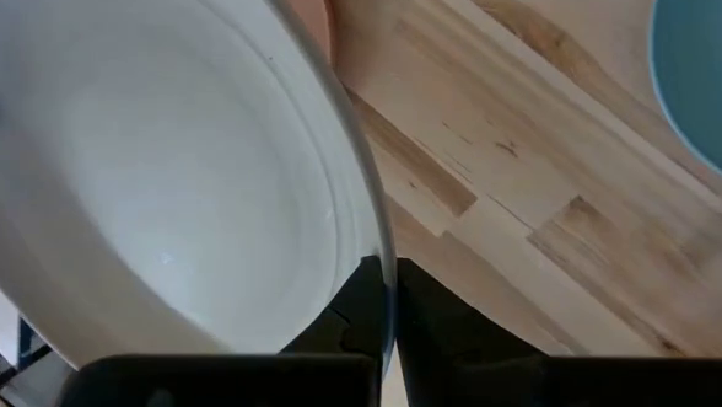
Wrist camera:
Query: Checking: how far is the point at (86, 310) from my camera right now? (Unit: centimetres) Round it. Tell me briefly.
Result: The depth is 18 cm.
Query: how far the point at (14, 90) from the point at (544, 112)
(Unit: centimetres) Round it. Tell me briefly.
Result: Just about 25 cm.
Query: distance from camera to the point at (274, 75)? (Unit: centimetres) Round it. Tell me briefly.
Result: Estimated at 11 cm.
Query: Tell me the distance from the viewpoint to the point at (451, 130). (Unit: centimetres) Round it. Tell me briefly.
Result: About 26 cm.
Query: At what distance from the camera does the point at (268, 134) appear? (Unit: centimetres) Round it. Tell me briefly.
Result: Estimated at 13 cm.
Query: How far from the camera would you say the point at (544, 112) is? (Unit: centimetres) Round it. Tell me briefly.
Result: 23 cm from the camera.
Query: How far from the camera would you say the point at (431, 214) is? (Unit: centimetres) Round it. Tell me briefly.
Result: Looks like 29 cm.
